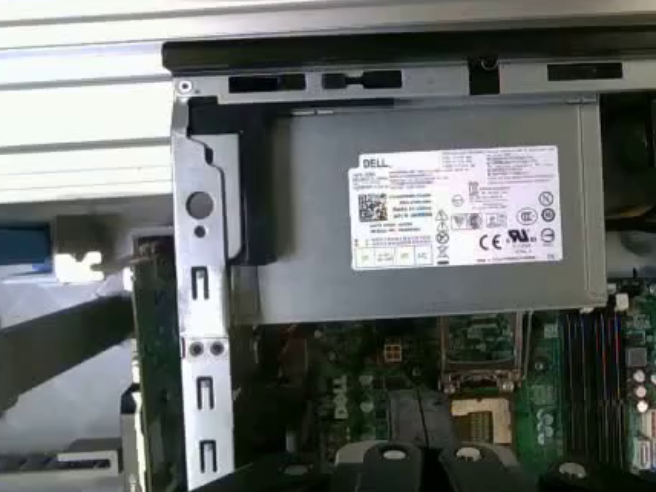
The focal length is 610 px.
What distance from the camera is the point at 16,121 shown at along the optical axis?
39.0 cm

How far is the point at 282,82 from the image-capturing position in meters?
0.212

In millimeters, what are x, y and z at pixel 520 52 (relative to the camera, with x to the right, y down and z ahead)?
(67, -68, 205)

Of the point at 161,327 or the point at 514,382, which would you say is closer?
the point at 161,327

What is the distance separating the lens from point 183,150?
0.691 ft

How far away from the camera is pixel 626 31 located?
203 mm

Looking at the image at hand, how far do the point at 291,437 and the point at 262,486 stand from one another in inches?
5.15

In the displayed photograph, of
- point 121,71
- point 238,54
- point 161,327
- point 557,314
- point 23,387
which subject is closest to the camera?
point 238,54

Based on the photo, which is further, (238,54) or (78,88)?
(78,88)

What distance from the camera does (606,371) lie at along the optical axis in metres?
0.354

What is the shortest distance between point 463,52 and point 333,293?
0.321 ft

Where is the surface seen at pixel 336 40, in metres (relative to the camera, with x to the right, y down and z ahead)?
(0.003, -0.072, 0.210)

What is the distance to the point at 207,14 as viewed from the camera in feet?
1.236

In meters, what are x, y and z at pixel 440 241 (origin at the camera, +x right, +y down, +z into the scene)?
(0.042, -0.002, 0.221)

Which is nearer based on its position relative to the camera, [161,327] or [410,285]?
[410,285]

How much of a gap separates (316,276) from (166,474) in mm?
173

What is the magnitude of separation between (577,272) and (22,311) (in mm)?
329

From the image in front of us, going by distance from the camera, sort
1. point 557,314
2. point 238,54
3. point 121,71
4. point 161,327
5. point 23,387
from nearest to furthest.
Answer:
point 238,54, point 23,387, point 161,327, point 557,314, point 121,71

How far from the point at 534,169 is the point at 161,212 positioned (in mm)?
242

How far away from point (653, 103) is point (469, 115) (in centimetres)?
6.9

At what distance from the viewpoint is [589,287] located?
0.713ft

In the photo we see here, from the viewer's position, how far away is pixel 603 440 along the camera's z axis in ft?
1.173

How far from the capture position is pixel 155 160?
38.4 cm
